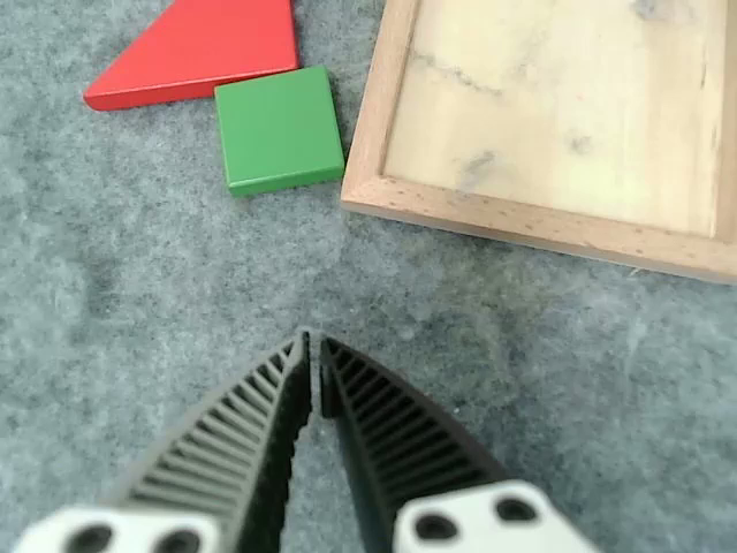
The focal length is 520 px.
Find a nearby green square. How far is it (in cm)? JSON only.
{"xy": [281, 128], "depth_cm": 16.6}
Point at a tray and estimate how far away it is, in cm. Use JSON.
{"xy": [518, 225], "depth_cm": 15.6}
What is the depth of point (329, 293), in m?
0.163
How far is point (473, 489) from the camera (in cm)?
8.1
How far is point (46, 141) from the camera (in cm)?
17.6
